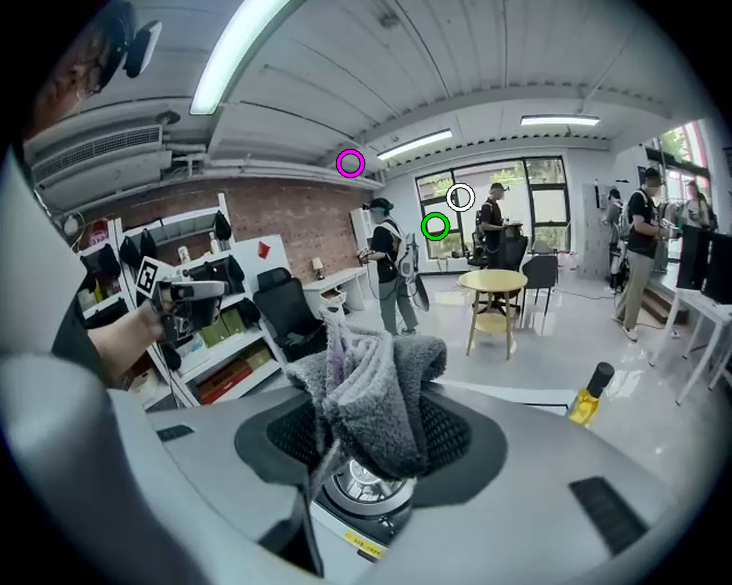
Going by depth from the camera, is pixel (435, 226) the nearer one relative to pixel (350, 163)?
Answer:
No
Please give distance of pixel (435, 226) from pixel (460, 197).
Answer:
That's roughly 100 centimeters.
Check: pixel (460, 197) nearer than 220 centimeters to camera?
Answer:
No
